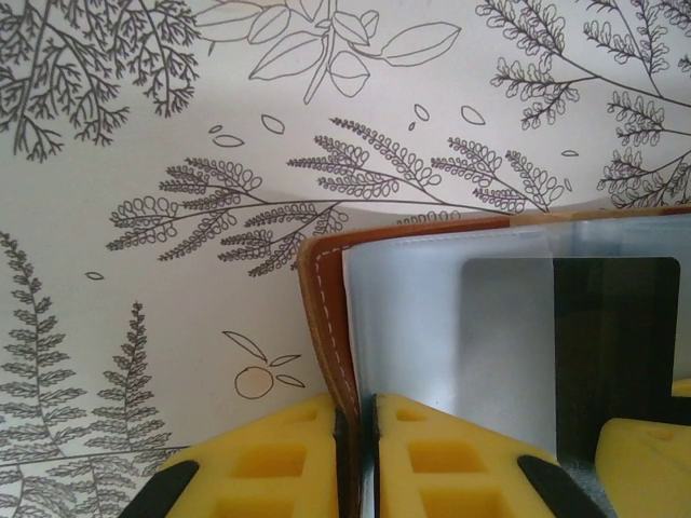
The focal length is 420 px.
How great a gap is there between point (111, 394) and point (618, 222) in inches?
5.19

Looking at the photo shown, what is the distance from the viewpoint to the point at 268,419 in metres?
0.077

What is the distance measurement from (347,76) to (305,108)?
12 mm

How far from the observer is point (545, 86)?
10.5 cm

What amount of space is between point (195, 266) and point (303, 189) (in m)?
0.029

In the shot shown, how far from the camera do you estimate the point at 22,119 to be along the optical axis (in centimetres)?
8.1

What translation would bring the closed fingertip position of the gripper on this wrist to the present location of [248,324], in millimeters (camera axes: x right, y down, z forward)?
(-24, -20, 1)

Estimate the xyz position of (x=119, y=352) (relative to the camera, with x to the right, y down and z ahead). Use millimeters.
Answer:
(-49, 20, 89)

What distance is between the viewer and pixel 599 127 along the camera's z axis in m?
0.110

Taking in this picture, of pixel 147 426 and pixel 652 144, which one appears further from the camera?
pixel 652 144

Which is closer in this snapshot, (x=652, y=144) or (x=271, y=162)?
(x=271, y=162)

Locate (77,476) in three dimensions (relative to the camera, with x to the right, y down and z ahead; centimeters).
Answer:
(-5.9, 4.7, 9.0)

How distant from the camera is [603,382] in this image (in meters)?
0.103

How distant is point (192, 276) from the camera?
0.299 feet

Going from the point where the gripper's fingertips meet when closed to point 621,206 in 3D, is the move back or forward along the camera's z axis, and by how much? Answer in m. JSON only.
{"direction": "forward", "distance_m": 0.020}

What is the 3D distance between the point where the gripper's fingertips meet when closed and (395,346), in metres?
0.017

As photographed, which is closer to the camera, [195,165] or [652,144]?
[195,165]

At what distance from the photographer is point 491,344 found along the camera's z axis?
0.330ft

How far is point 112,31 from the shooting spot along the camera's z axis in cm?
8.3

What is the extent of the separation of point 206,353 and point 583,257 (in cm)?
9.2

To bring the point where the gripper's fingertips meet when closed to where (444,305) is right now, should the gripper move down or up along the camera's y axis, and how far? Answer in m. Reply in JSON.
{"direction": "up", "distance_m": 0.024}

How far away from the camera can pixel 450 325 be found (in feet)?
0.323

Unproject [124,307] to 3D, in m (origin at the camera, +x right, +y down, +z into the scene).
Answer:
(-0.048, 0.010, 0.089)

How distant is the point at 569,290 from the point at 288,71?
0.083 metres

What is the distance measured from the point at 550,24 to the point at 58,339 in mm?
135
